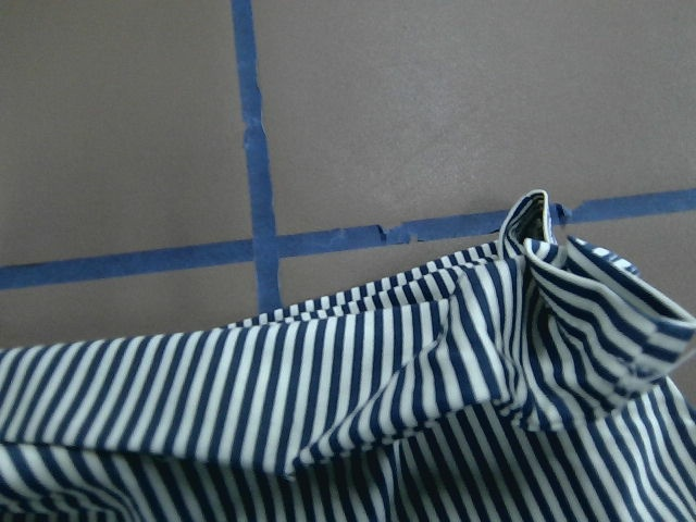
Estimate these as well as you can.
Depth of the surface at (637,106) from the viewer?
Answer:
23.8 cm.
Depth of the surface at (396,69) from the viewer?
Answer:
24.1 cm.
Depth of the surface at (290,260) from the viewer?
Answer:
20.7 cm.
Depth of the surface at (475,285) from the viewer?
Answer:
15.0 cm.
